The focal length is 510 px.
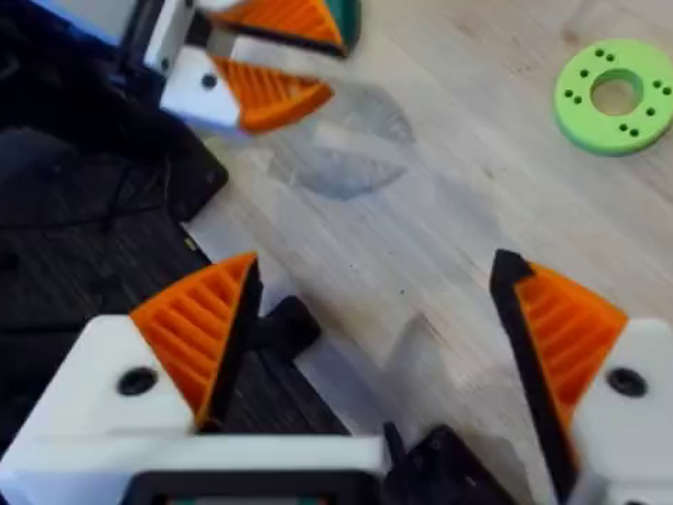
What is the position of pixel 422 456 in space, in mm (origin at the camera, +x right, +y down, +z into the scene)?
(69, 164, 411)

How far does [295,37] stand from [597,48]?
24.7cm

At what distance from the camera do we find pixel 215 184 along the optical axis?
502 mm

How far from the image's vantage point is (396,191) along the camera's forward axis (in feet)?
1.471

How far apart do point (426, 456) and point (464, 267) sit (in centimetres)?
15.6

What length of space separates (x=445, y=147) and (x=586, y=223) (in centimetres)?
13.1

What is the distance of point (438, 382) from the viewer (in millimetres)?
421

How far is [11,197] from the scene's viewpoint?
5.875 ft

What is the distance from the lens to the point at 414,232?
0.439 metres

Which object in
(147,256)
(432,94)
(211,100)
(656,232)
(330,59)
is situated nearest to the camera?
(211,100)

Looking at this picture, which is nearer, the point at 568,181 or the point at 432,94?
the point at 568,181

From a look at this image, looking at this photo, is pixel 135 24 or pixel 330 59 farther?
pixel 330 59

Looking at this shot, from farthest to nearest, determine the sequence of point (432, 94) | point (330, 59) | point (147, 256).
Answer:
point (147, 256), point (330, 59), point (432, 94)

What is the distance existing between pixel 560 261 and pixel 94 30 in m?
0.355

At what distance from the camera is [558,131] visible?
1.332 ft

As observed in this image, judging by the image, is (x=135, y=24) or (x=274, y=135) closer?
(x=135, y=24)

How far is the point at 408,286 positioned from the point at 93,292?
145.8 cm

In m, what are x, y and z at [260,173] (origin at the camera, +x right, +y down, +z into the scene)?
(-0.073, -0.076, 0.496)

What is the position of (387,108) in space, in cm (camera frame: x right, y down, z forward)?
(4.6, -13.0, 45.8)

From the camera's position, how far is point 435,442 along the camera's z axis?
1.342ft

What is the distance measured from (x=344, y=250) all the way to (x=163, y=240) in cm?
123.5

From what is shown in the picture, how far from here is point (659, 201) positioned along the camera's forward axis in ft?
1.235

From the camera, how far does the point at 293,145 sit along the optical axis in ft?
1.597
